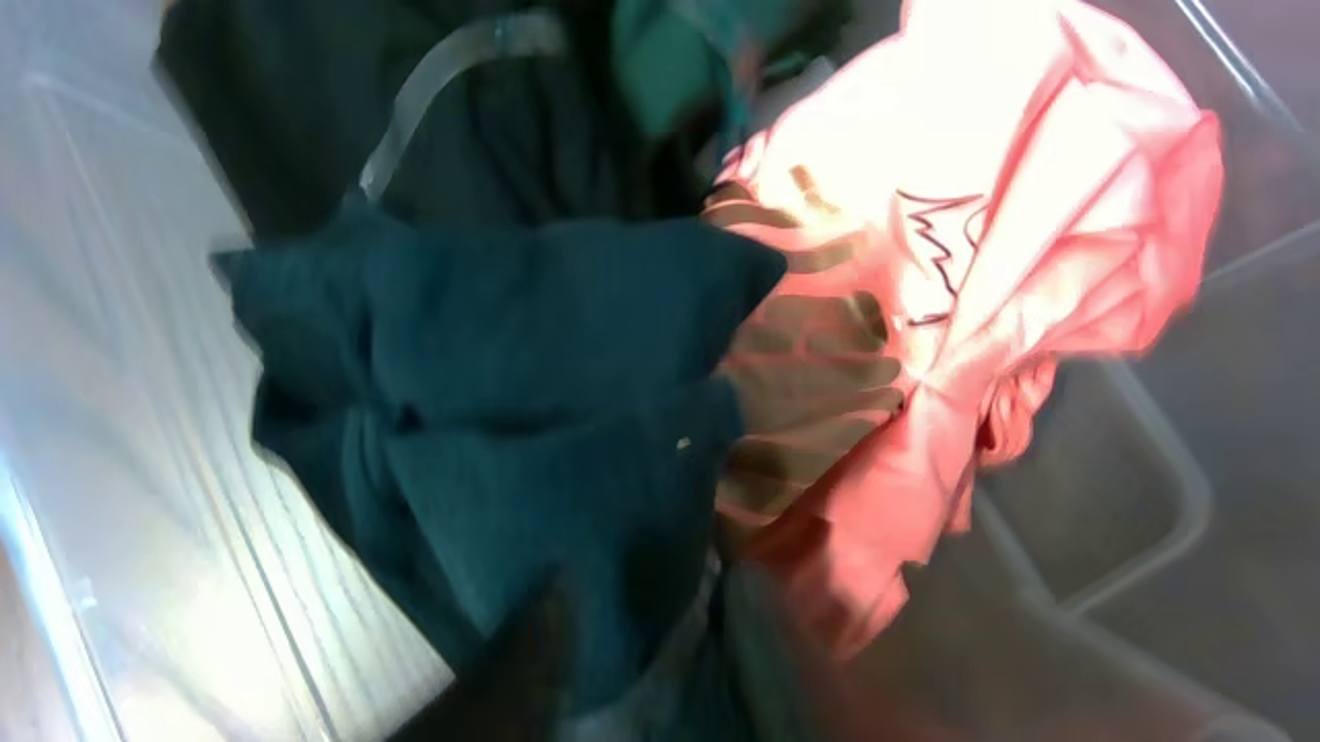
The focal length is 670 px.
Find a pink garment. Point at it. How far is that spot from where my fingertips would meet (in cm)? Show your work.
Where the fingertips would meet: at (652, 613), depth ~ 9.5 cm
Pink garment: at (1005, 143), depth ~ 17.4 cm
Ahead = object depth - fingertip depth = 17.4 - 9.5 = 7.9 cm
Right of the fingertips ~ 9.2 cm
Down from the fingertips ~ -9.4 cm
Straight-line distance = sqrt(ahead**2 + right**2 + down**2) = sqrt(7.9**2 + 9.2**2 + (-9.4)**2) = 15.3 cm
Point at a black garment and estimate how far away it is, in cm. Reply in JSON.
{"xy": [498, 421], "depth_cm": 12.0}
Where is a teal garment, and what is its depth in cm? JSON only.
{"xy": [675, 38], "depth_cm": 20.2}
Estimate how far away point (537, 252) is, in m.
0.127
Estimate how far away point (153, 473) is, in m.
0.247
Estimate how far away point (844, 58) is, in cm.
23.8
